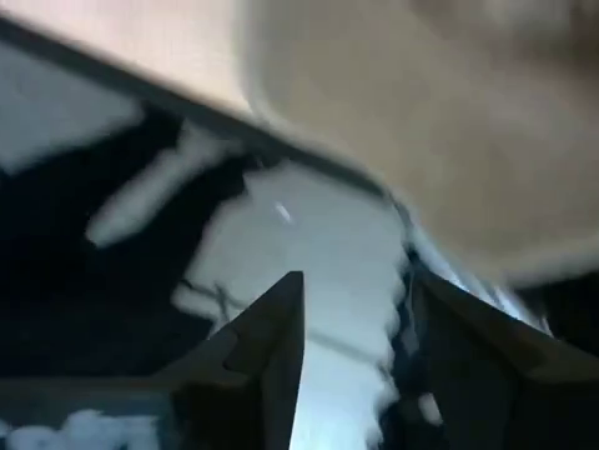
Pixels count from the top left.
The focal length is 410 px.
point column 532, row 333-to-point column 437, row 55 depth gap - 0.102 m
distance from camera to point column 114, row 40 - 0.213 m
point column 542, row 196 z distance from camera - 0.204 m
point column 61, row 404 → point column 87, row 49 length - 0.232 m
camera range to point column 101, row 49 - 0.218 m
